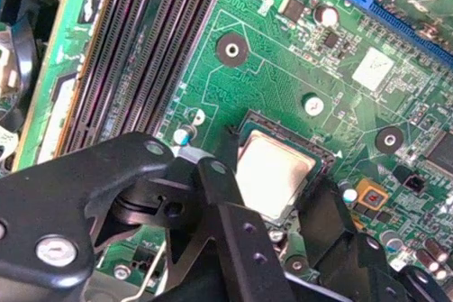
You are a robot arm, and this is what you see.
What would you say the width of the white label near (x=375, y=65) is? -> 1.1 centimetres
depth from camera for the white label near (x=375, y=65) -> 13.8 centimetres
